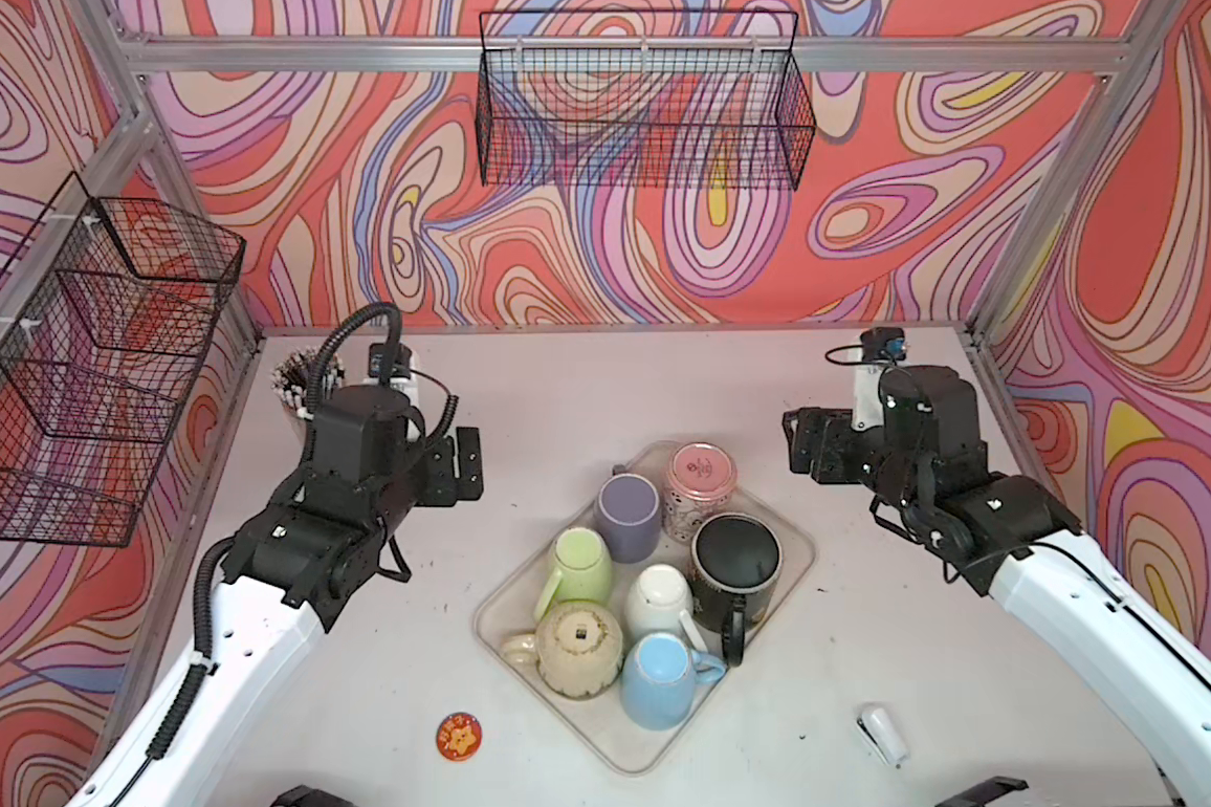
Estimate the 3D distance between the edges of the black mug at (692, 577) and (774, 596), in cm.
9.2
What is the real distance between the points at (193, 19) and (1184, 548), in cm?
127.8
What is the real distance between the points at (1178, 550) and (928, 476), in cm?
51.2
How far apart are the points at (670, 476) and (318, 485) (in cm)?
46.6
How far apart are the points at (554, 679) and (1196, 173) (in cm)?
88.3
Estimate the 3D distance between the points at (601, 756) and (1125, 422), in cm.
74.6
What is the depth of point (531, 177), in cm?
107.5
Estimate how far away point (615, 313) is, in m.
1.25
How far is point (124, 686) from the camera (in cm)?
92.0
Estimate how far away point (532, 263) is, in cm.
117.9
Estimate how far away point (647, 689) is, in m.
0.78
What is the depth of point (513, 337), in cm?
127.0
